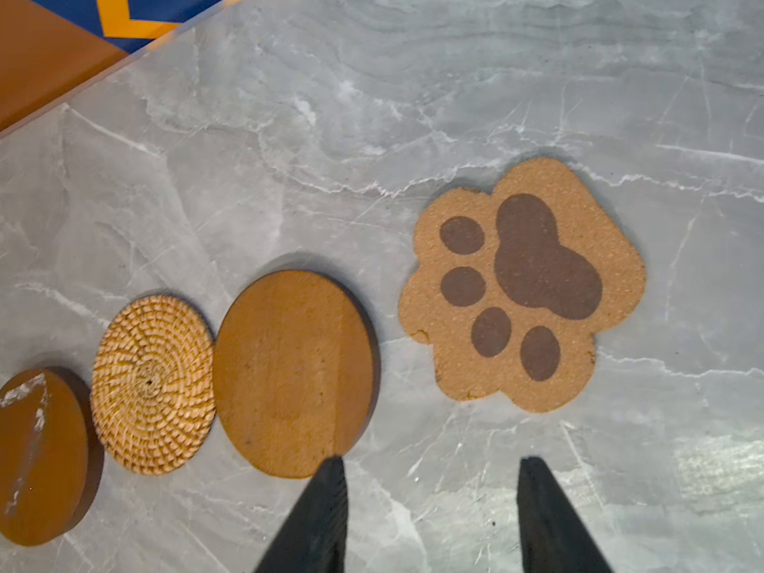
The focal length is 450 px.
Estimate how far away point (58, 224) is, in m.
0.350
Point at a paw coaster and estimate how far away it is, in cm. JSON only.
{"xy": [528, 277], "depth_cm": 23.2}
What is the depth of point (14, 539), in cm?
30.9
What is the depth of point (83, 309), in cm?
33.2
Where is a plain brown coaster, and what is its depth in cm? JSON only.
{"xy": [297, 352], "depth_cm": 26.1}
